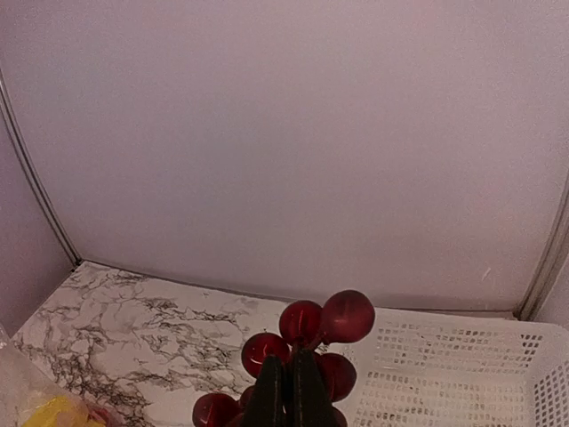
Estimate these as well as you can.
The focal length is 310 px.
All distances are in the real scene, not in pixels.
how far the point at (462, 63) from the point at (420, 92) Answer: roughly 0.068 m
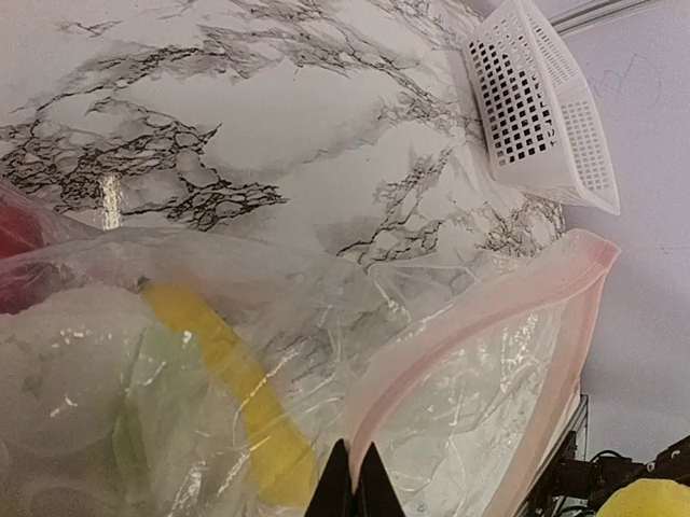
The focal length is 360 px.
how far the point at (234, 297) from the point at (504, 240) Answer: roughly 0.311 m
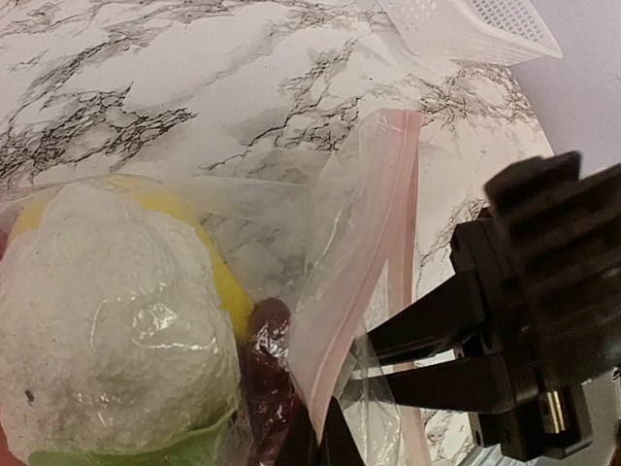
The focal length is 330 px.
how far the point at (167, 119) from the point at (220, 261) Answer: roughly 0.109 m
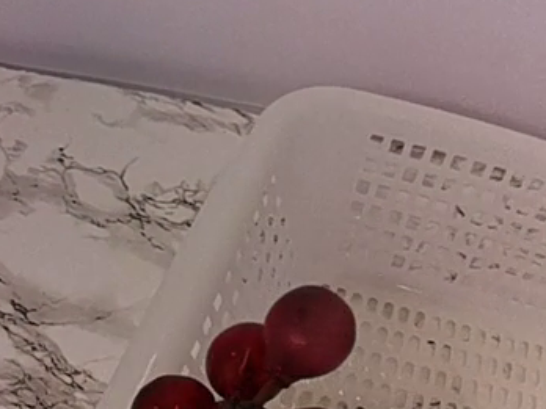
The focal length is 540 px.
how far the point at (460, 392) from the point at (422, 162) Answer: roughly 0.126 m
